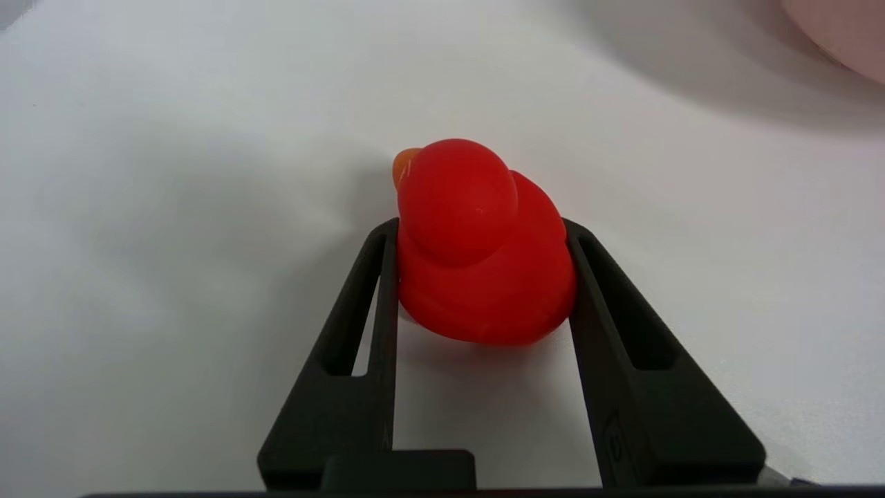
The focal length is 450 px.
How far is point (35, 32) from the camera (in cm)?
16.2
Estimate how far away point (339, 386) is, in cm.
7.3
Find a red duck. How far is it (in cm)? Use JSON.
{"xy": [487, 272], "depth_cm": 9.7}
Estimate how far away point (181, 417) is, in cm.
12.0
